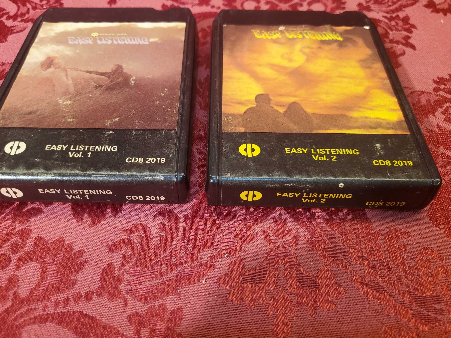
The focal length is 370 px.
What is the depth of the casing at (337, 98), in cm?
21.2
